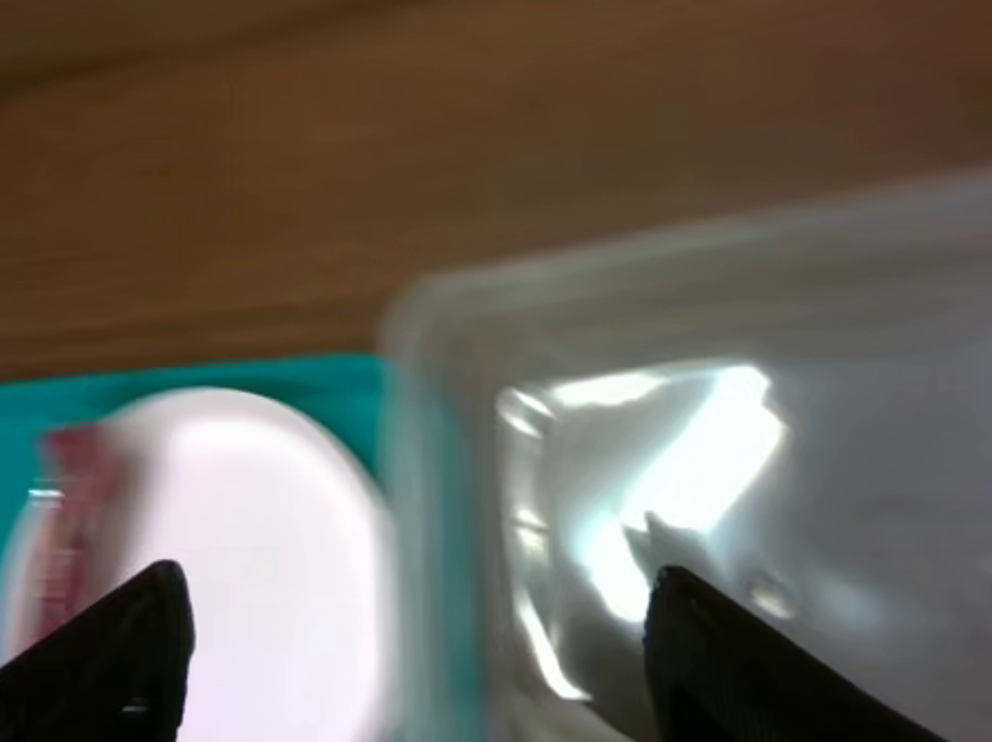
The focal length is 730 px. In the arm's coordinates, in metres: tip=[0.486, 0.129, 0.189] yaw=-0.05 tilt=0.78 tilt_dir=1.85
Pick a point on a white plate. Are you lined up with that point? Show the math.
White plate: at (250, 504)
Going straight down, the gripper lands at: (570, 576)
Offset right in the picture ≈ -0.137 m
Offset up in the picture ≈ 0.029 m
Picture right, in the arm's axes = (cos(yaw), sin(yaw)) = (cos(-0.05), sin(-0.05)) = (0.999, -0.050)
Picture up, in the arm's axes = (-sin(yaw), cos(yaw)) = (0.050, 0.999)
Move = offset right × picture right + offset up × picture up = -0.137 × (0.999, -0.050) + 0.029 × (0.050, 0.999) = (-0.135, 0.036) m
New position = tip + move = (0.486, 0.129) + (-0.135, 0.036) = (0.351, 0.165) m
Length of the move = √((-0.135)² + 0.036²) = 0.140 m
Lined up (within 0.02 m)? 0.140 ≥ 0.02, so no
